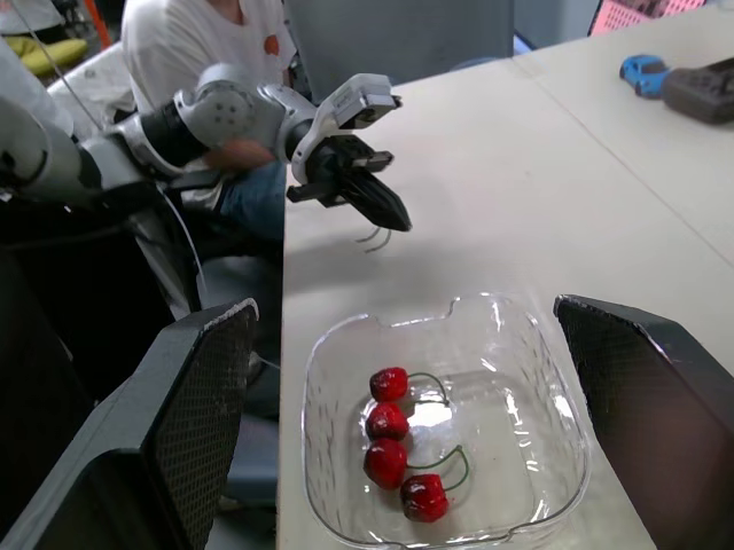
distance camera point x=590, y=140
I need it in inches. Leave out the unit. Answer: 21.4
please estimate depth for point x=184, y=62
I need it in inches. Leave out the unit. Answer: 32.5
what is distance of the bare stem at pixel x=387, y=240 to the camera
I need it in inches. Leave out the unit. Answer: 19.2
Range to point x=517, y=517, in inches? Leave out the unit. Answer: 10.9
